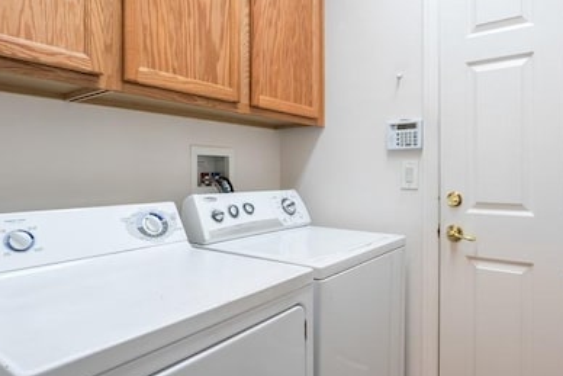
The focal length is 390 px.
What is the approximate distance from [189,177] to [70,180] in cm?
51

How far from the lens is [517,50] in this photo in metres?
1.49

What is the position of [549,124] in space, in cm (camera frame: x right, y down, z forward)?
(103, -25, 143)

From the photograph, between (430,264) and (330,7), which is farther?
(330,7)

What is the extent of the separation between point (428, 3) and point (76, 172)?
1.62 metres

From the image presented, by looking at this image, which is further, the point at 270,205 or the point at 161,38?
the point at 270,205

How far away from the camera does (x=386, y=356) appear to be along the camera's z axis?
5.11ft

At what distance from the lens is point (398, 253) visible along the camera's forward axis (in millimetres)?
1633

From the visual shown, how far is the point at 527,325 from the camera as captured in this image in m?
1.51

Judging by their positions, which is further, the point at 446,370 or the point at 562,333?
the point at 446,370

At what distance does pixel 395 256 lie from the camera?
5.28ft

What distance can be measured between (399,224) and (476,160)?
45 centimetres

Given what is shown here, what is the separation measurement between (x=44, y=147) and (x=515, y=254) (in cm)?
180

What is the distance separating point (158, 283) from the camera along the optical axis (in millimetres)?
991

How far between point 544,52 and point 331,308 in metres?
1.26

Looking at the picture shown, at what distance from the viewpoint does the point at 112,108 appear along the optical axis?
1551 millimetres

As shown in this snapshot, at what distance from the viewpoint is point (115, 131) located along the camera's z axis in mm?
1558

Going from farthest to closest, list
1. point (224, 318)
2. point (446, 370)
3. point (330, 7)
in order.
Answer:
point (330, 7)
point (446, 370)
point (224, 318)

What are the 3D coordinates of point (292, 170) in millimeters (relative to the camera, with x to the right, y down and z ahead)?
(70, -103, 2238)

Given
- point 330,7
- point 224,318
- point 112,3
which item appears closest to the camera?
point 224,318

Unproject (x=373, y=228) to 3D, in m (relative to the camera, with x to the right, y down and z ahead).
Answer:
(0.47, 0.20, 1.92)

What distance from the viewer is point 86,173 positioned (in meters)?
1.48

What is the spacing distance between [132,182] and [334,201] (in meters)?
0.99
